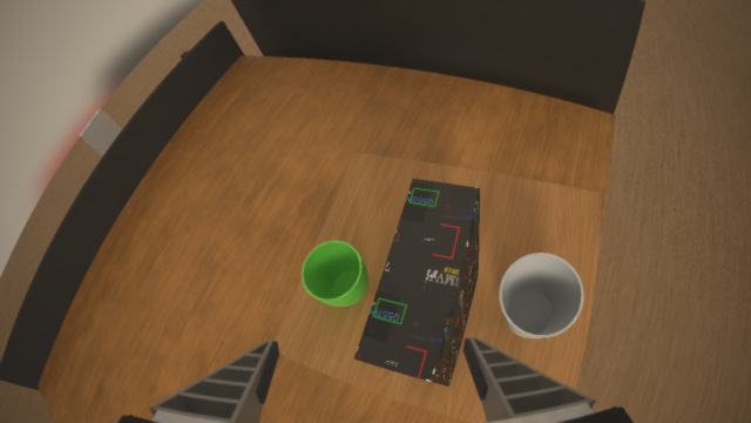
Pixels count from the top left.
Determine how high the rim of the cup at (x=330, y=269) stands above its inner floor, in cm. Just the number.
6.9

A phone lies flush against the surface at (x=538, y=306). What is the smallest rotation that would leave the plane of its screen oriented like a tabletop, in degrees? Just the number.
0

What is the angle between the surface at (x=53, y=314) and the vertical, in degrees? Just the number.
0

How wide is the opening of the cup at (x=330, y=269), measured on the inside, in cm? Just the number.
7.3

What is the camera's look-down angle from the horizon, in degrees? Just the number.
57

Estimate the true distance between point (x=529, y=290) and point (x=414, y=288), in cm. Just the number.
24.5

